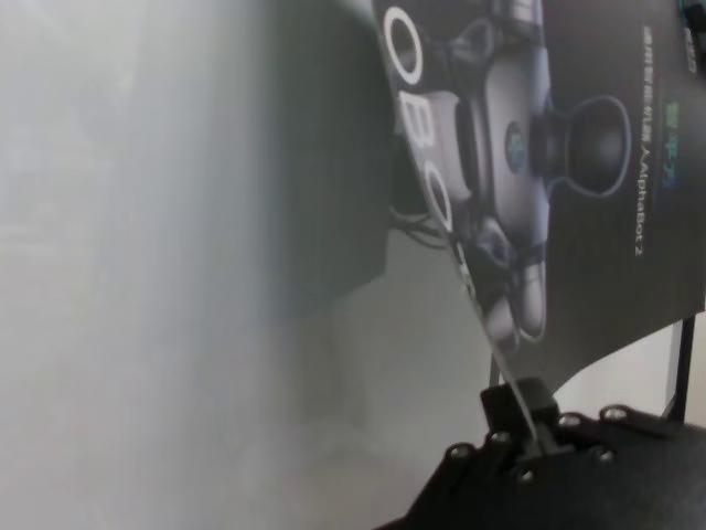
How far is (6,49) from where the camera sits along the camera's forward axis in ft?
0.578

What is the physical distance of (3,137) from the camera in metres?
0.180

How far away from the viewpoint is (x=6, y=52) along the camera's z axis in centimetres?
17.6
